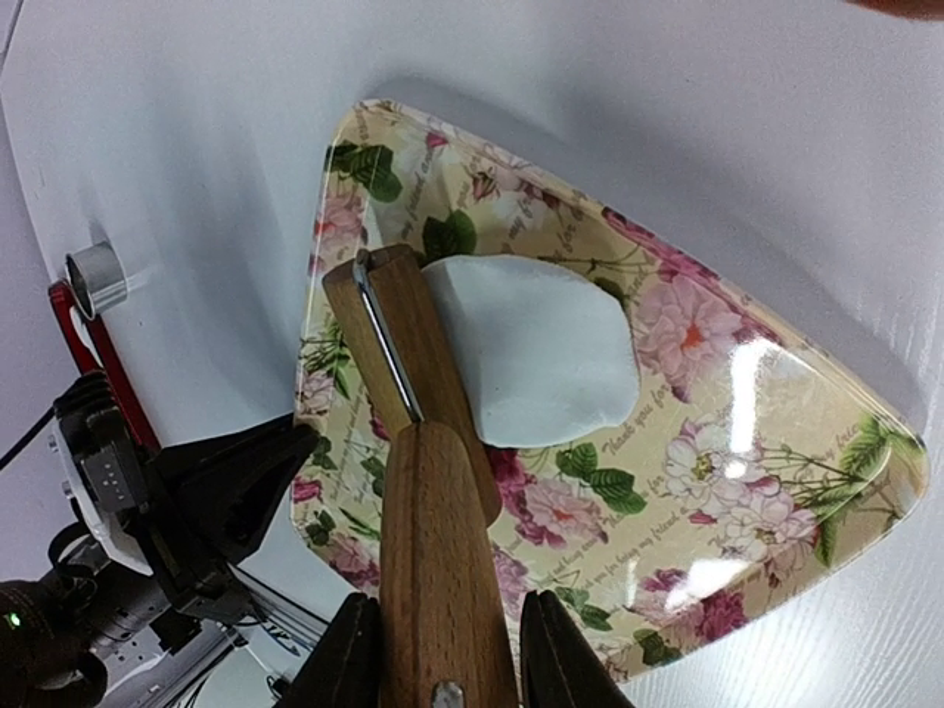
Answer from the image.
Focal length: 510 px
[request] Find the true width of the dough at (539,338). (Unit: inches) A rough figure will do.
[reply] 2
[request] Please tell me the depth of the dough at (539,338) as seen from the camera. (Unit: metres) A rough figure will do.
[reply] 0.15
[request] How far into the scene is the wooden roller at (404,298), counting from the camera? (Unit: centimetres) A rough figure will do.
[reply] 15
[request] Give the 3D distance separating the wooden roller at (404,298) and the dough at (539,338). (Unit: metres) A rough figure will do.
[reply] 0.04
